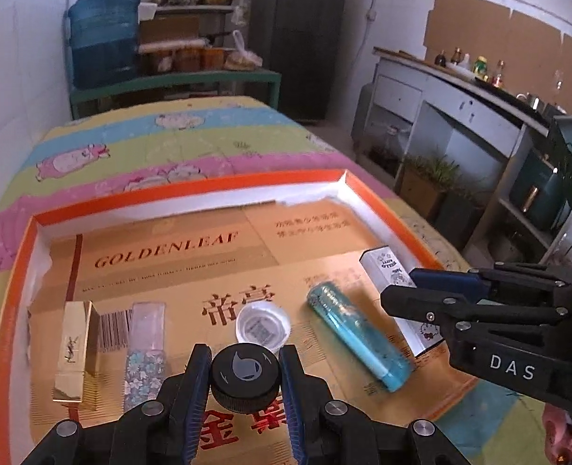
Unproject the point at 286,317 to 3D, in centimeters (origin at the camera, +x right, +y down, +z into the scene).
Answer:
(0.1, 4.7, 15.8)

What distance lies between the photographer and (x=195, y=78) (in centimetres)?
92.9

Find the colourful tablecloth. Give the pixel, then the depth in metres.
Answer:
(158,144), 0.370 metres

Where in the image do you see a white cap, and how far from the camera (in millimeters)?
[262,329], 152 millimeters

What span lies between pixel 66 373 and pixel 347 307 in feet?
0.53

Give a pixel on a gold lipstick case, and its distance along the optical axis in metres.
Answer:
(74, 350), 0.108 metres

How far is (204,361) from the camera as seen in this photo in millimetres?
99

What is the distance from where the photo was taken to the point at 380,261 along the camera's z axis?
0.18 meters

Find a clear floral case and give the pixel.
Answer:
[144,350]

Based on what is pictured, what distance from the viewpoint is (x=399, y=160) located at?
1418 millimetres

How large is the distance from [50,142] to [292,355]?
0.56 metres

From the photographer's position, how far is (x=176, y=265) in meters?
0.19

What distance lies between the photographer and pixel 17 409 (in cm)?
7.8

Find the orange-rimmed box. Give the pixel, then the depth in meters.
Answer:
[177, 187], 0.224 meters

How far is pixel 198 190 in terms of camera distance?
0.23 metres

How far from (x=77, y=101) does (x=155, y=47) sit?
13.63 inches

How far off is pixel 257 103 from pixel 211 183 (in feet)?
1.53

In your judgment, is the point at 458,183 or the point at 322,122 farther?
the point at 322,122

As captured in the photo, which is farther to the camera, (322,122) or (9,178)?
(322,122)

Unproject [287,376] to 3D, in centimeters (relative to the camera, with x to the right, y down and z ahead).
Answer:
(0.1, 5.0, 9.2)

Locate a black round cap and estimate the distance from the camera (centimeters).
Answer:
[245,375], 10.0 centimeters

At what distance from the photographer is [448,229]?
3.900ft

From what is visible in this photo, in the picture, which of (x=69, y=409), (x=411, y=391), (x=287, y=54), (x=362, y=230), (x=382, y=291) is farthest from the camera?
(x=287, y=54)
